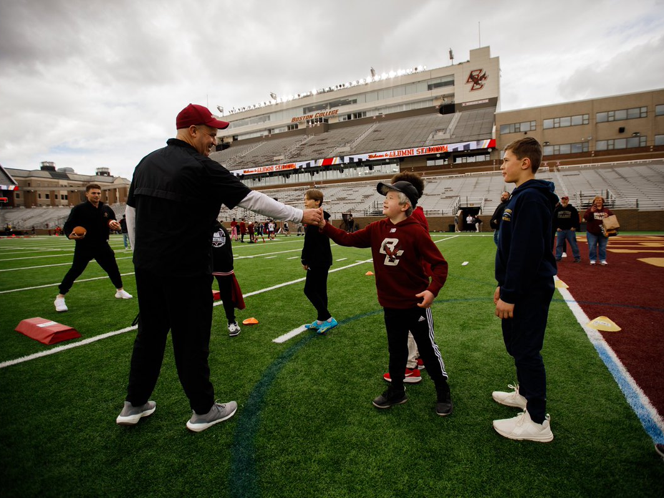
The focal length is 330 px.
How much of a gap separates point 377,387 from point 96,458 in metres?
2.20

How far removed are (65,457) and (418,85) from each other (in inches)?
2368

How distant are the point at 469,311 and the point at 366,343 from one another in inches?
85.6

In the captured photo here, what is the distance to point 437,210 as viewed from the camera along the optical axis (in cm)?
3084

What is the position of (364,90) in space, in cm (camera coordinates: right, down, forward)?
(584, -2788, 5723)

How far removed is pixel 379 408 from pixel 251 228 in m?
20.9

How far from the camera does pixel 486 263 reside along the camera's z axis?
10209 millimetres

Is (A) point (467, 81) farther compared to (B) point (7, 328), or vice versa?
(A) point (467, 81)

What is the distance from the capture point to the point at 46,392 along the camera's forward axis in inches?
124

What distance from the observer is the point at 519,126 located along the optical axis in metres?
40.3

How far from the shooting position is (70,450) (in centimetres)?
238

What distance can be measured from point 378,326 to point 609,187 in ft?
112

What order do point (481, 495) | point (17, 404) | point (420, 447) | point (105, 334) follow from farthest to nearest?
point (105, 334)
point (17, 404)
point (420, 447)
point (481, 495)

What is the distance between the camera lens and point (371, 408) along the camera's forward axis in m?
2.77

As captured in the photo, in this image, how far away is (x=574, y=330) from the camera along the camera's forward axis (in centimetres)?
425

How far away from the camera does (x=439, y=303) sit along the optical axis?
5889 millimetres

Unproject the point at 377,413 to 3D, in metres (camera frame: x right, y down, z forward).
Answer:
(0.38, 1.37, 2.70)

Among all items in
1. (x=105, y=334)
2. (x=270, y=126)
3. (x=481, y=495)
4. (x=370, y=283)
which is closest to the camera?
(x=481, y=495)

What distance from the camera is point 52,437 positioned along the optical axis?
2506mm

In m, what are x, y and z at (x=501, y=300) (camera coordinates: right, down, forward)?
(1.22, 0.37, 2.28)

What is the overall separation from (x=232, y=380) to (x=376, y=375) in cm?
147

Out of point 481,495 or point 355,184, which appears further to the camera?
point 355,184

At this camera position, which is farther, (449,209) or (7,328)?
(449,209)
